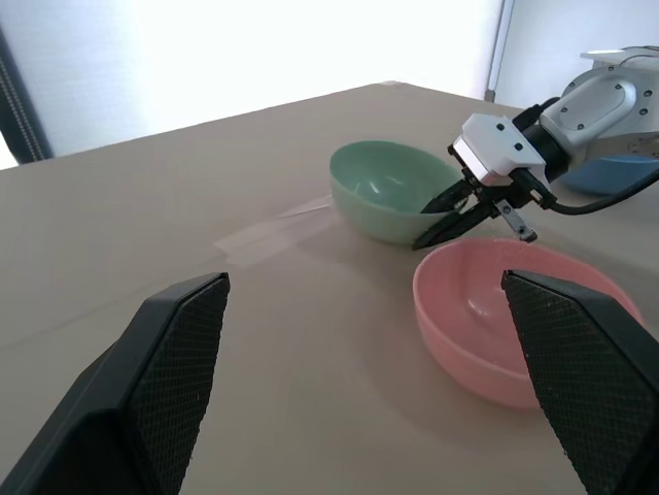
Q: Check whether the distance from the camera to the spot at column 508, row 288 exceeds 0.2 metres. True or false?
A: false
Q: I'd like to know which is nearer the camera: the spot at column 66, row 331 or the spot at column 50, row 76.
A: the spot at column 66, row 331
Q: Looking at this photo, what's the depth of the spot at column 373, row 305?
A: 0.318 metres
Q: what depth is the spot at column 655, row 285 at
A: 0.333 metres
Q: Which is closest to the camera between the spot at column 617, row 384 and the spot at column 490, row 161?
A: the spot at column 617, row 384
